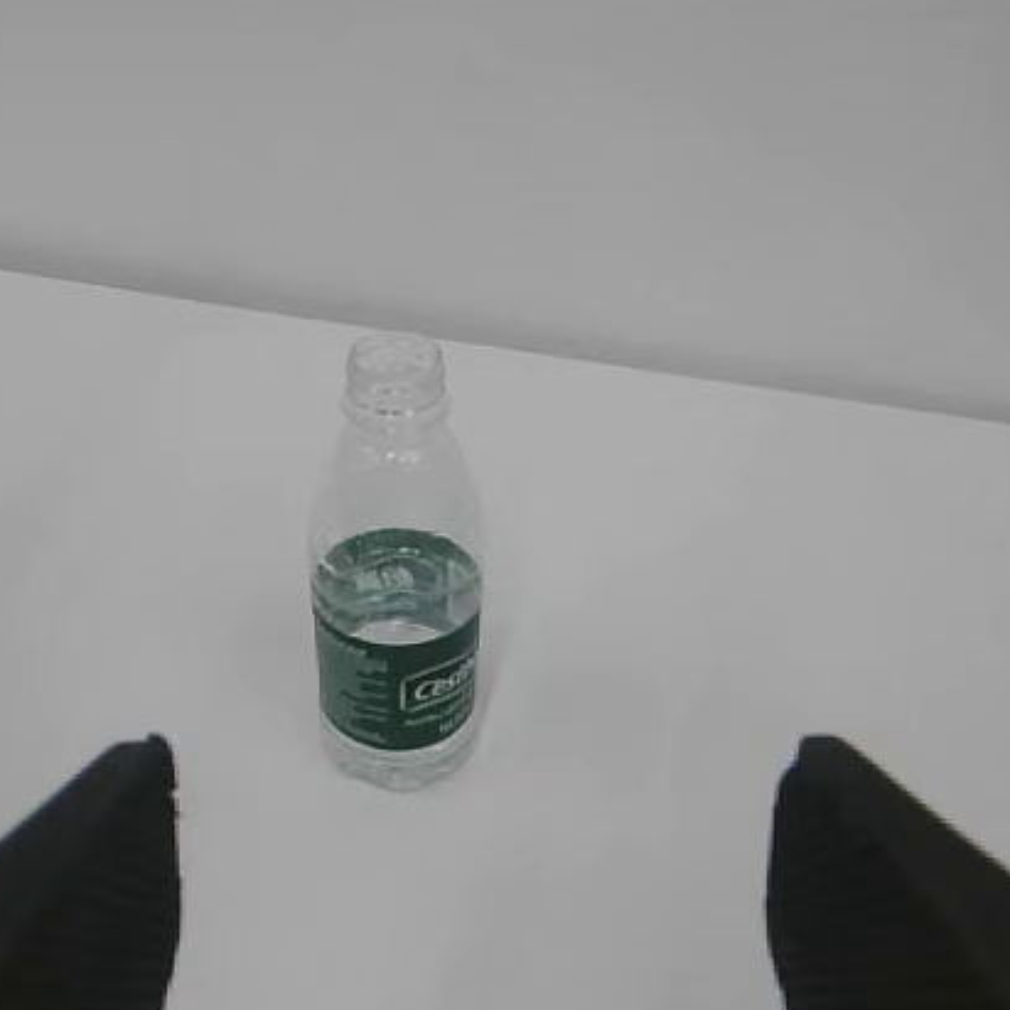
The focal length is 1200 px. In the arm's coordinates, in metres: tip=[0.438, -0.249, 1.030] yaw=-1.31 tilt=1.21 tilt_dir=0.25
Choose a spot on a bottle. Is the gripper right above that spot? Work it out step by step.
Bottle: pixel (401, 578)
Going straight down, the gripper lands: below the picture
Gap right in the picture ≈ -0.011 m
Gap up in the picture ≈ 0.195 m
Picture right, in the arm's axes = (cos(yaw), sin(yaw)) = (cos(-1.31), sin(-1.31)) = (0.258, -0.966)
Picture up, in the arm's axes = (-sin(yaw), cos(yaw)) = (0.966, 0.258)
Move = gap right × picture right + gap up × picture up = -0.011 × (0.258, -0.966) + 0.195 × (0.966, 0.258) = (0.186, 0.061) m
New position = tip + move = (0.438, -0.249) + (0.186, 0.061) = (0.624, -0.188) m
Length of the move = √(0.186² + 0.061²) = 0.196 m
Lined up (within 0.02 m)? 0.196 ≥ 0.02, so no
